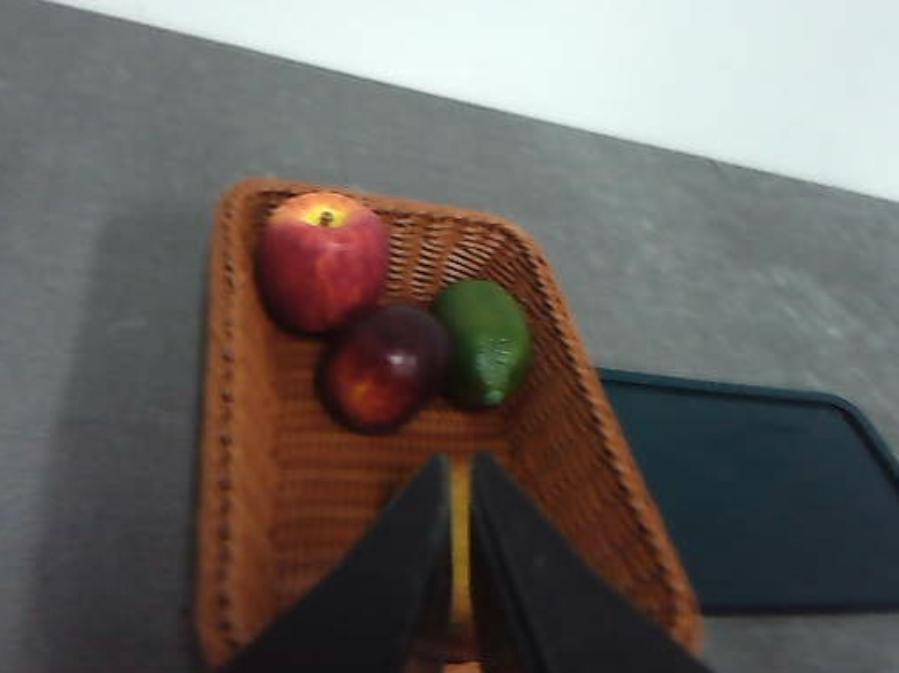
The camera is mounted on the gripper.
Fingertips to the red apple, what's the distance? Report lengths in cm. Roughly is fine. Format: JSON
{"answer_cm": 29}
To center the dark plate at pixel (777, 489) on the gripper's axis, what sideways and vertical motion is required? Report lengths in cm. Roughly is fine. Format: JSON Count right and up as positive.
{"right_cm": 19, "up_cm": -22}
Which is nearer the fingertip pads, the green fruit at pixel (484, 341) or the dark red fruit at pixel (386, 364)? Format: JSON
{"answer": "dark red fruit"}
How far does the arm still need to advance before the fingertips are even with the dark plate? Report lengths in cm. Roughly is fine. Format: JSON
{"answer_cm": 32}
